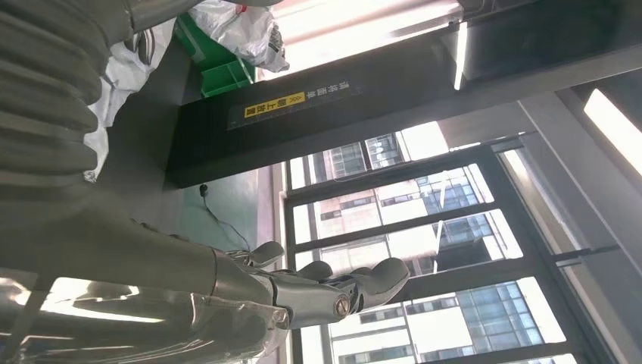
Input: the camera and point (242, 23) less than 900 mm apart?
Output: Yes
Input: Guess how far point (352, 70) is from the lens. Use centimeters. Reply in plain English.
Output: The z-distance from the camera to point (352, 70) is 46.5 cm.
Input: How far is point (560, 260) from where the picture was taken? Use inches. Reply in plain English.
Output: The camera sees point (560, 260) at a depth of 84.8 in.
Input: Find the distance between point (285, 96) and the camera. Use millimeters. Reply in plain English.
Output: In camera coordinates, point (285, 96) has a depth of 473 mm.
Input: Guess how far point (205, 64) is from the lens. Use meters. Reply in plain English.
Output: The camera sees point (205, 64) at a depth of 0.634 m.
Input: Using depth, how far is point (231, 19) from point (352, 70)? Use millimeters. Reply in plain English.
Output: The estimated distance from point (352, 70) to point (231, 19) is 227 mm.
